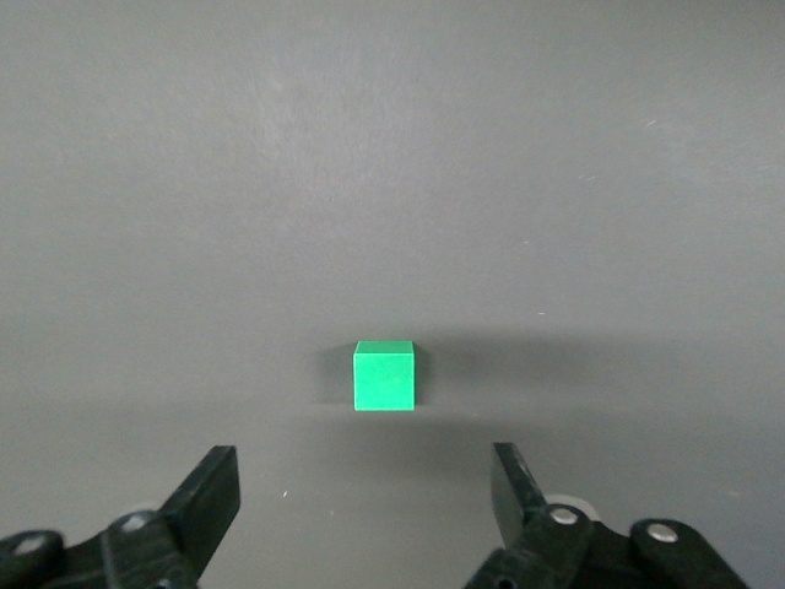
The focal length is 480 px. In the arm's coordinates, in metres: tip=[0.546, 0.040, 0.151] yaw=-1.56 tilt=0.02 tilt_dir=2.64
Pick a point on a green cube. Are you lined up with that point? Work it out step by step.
Green cube: pixel (383, 362)
Going straight down, the gripper lands at: (380, 388)
Gap right in the image ~ 0.002 m
Gap up in the image ~ 0.015 m
Image right, in the arm's axes = (cos(yaw), sin(yaw)) = (cos(-1.56), sin(-1.56)) = (0.011, -1.000)
Image up, in the arm's axes = (-sin(yaw), cos(yaw)) = (1.000, 0.011)
Move = gap right * image right + gap up * image up = 0.002 * (0.011, -1.000) + 0.015 * (1.000, 0.011) = (0.015, -0.002) m
Target = tip + move = (0.546, 0.040) + (0.015, -0.002) = (0.561, 0.038) m
Distance to move = sqrt(0.015**2 + (-0.002)**2) = 0.015 m
Lined up (within 0.02 m)? 0.015 < 0.02, so yes
